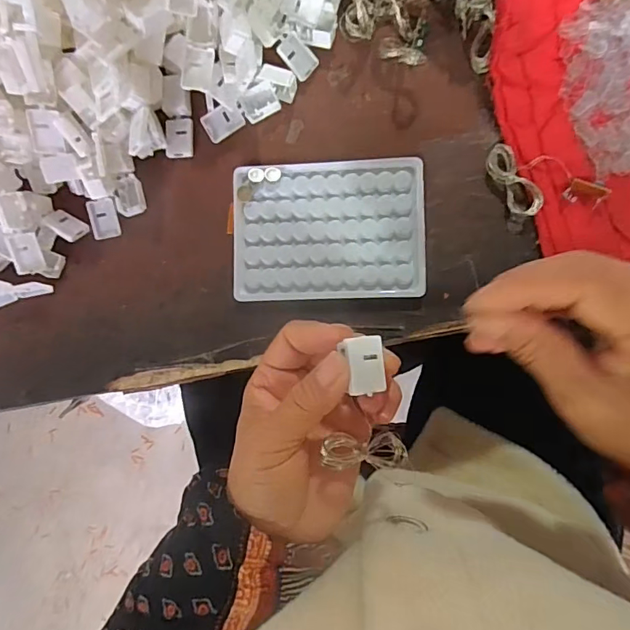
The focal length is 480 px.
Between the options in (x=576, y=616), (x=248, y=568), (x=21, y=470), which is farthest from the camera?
(x=21, y=470)

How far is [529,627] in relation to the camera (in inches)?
7.31

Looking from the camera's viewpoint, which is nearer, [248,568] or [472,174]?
[248,568]

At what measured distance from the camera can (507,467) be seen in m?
0.411

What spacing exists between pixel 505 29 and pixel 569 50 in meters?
0.052

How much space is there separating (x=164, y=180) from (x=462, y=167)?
211 mm

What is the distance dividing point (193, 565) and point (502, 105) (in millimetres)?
335

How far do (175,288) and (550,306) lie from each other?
0.247m

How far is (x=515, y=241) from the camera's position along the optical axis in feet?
1.058

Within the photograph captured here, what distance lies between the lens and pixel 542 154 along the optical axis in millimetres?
317

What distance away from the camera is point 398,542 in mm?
245

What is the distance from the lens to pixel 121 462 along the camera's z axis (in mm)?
1070

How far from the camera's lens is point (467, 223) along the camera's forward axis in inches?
12.87

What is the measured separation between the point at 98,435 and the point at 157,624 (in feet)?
3.029

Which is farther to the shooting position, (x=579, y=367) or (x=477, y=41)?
(x=477, y=41)

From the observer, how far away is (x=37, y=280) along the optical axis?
0.342 meters

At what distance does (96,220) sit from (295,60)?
18.2 centimetres

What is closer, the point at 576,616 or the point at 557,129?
the point at 576,616

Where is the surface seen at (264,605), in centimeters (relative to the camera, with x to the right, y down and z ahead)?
(-2.6, 14.9, 23.9)

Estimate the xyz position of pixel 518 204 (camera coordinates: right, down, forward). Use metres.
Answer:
(0.136, -0.073, 0.322)

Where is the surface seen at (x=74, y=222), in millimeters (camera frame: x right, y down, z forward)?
(-175, -67, 347)

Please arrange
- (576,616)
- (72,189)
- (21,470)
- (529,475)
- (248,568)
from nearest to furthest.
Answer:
(576,616) → (248,568) → (72,189) → (529,475) → (21,470)

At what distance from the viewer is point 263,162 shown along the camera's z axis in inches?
13.53
